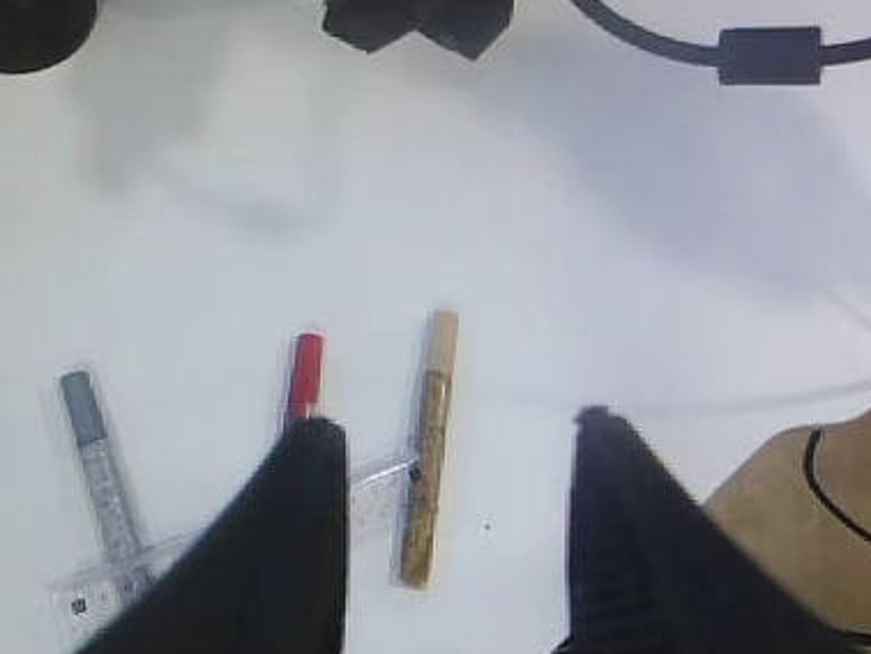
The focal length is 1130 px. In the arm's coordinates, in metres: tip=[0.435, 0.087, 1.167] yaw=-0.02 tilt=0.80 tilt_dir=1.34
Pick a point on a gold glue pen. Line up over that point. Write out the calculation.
Gold glue pen: pixel (434, 445)
Going straight down, the gripper lands at: (239, 640)
Offset right in the picture ≈ 0.081 m
Offset up in the picture ≈ 0.085 m
Picture right, in the arm's axes = (cos(yaw), sin(yaw)) = (cos(-0.02), sin(-0.02)) = (1.000, -0.020)
Picture up, in the arm's axes = (-sin(yaw), cos(yaw)) = (0.020, 1.000)
Move = offset right · picture right + offset up · picture up = 0.081 · (1.000, -0.020) + 0.085 · (0.020, 1.000) = (0.083, 0.083) m
New position = tip + move = (0.435, 0.087) + (0.083, 0.083) = (0.518, 0.170) m
Length of the move = √(0.083² + 0.083²) = 0.117 m
Lined up already (within 0.02 m)? 0.117 ≥ 0.02, so no
